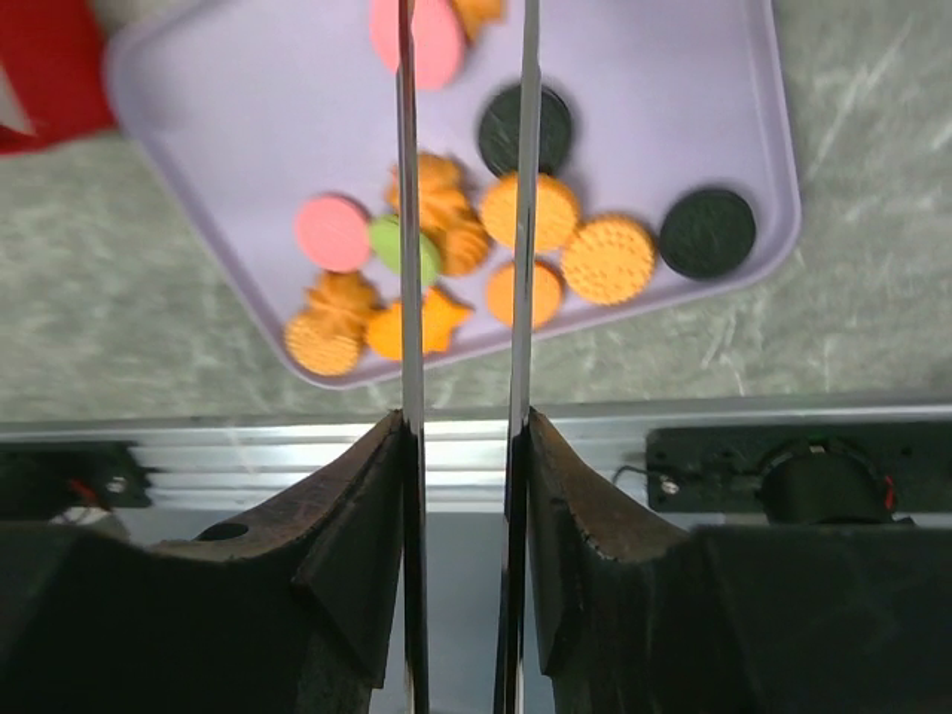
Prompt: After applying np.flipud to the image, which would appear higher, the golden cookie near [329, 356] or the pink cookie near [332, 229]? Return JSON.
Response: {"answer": "the golden cookie"}

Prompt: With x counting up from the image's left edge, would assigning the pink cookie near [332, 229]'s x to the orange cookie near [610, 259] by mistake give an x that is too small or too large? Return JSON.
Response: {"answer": "too small"}

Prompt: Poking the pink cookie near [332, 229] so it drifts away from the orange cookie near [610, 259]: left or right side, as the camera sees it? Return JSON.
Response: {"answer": "right"}

